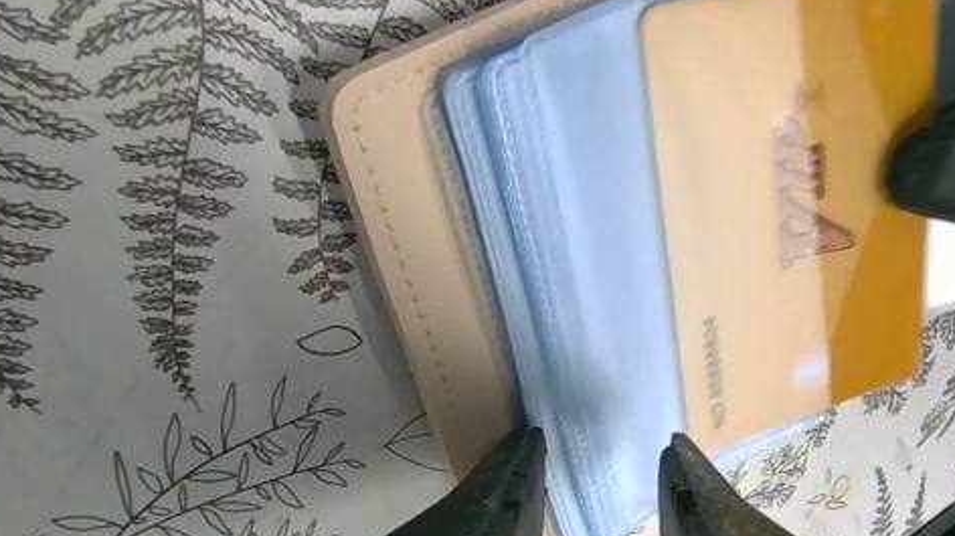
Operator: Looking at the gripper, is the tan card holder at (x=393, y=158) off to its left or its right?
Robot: Left, no doubt.
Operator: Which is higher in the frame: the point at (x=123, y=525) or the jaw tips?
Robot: In the frame, the jaw tips appear higher than the point at (x=123, y=525).
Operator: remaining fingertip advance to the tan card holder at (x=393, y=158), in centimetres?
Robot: Still 1.2 centimetres.
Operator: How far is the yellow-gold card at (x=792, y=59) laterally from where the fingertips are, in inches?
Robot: Probably 1.3 inches right.
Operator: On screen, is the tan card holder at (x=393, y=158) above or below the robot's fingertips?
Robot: The tan card holder at (x=393, y=158) appears above the robot's fingertips in the image.
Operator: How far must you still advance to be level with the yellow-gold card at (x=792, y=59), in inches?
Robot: 1.8 inches forward.
